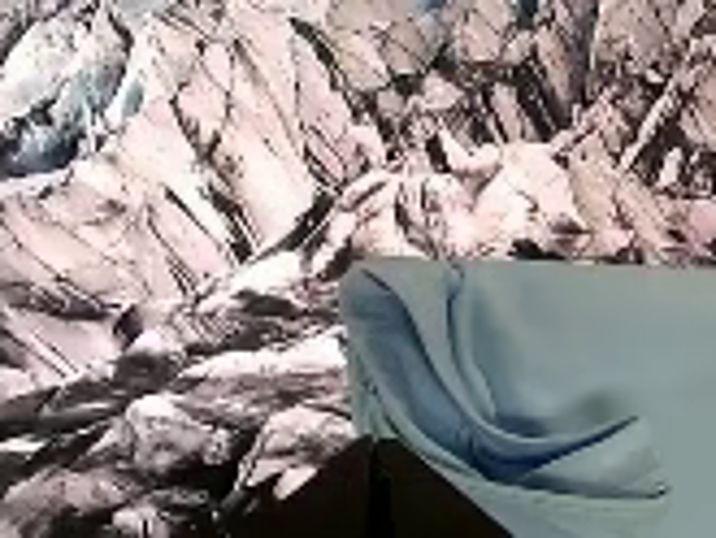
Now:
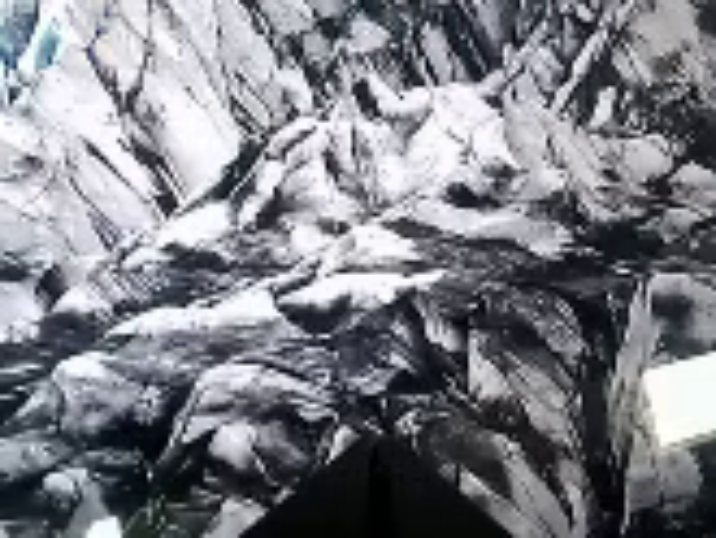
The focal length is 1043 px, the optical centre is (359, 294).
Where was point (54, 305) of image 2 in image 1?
[130, 345]
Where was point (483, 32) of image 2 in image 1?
[553, 92]
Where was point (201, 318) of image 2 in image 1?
[270, 363]
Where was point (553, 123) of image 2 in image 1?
[619, 183]
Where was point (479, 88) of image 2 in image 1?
[548, 147]
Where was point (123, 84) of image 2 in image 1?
[205, 135]
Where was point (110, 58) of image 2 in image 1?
[193, 109]
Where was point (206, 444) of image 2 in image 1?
[271, 487]
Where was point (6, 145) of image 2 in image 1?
[91, 190]
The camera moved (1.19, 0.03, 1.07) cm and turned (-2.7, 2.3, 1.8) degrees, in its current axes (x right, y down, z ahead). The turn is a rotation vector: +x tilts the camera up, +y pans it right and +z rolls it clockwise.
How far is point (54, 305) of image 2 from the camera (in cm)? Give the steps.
In image 1: (130, 345)
Lens distortion: small
With the camera's turn undone = (130, 345) rotated by (2.7, -2.3, -1.8) degrees = (87, 304)
Shift in x = 87 - 54 = 33 px
Pixels from centre = 87 - 359 = -272 px
Depth = (focal length * move right - pixels from centre * move ahead) / shift = (1043 * 1.19 - (-272) * 1.07) / 33 = (1241.17 - (-291.04)) / 33 = 1532.21 / 33 = 46.4 cm
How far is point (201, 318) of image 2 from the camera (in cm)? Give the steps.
In image 1: (270, 363)
Lens distortion: small
With the camera's turn undone = (270, 363) rotated by (2.7, -2.3, -1.8) degrees = (229, 317)
Shift in x = 229 - 201 = 28 px
Pixels from centre = 229 - 359 = -130 px
Depth = (focal length * move right - pixels from centre * move ahead) / shift = (1043 * 1.19 - (-130) * 1.07) / 28 = (1241.17 - (-139.1)) / 28 = 1380.27 / 28 = 49.3 cm
